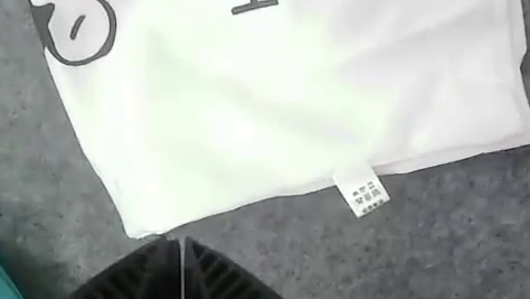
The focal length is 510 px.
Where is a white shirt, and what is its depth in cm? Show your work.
Location: (283, 69)
Opposite edges: (54, 82), (523, 27)
Span in the image = sqrt((523 - 54)^2 + (82 - 27)^2) = 472 px
Physical span ≈ 17.3 cm
Depth = focal length * physical span / span in the image = 510 * 17.3 / 472 = 18.7 cm
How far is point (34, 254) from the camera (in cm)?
23.3
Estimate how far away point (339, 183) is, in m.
0.188
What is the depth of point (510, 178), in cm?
21.9
